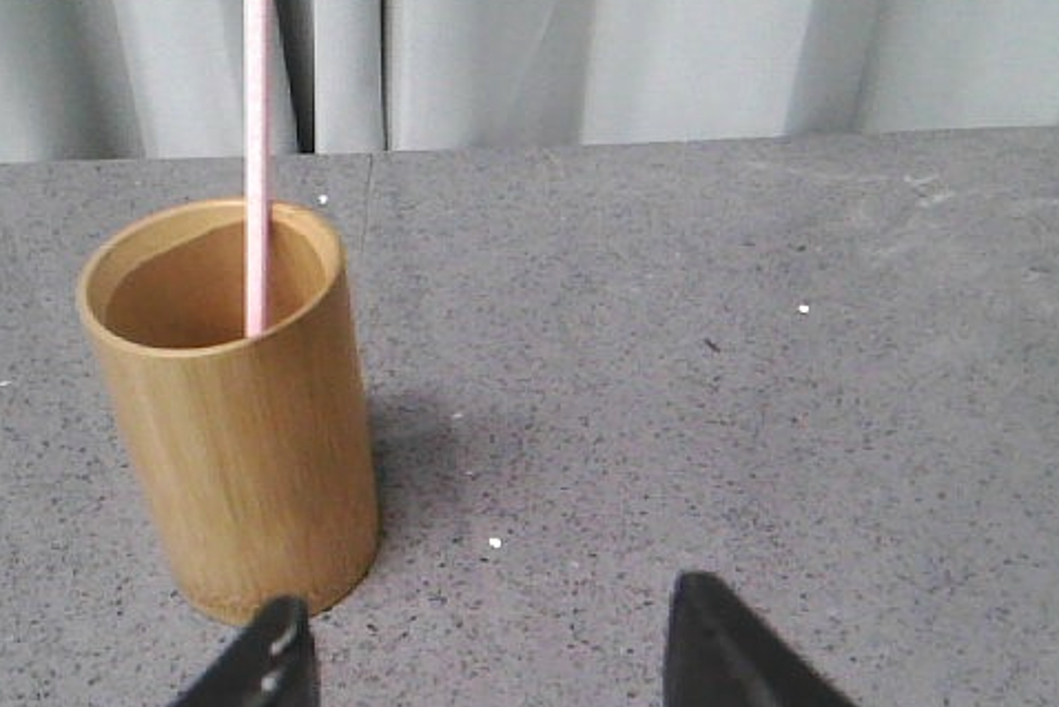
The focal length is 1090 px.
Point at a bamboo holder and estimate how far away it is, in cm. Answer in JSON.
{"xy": [247, 437], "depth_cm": 32.3}
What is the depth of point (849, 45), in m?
0.647
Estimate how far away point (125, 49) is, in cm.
63.6
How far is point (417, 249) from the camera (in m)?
0.567
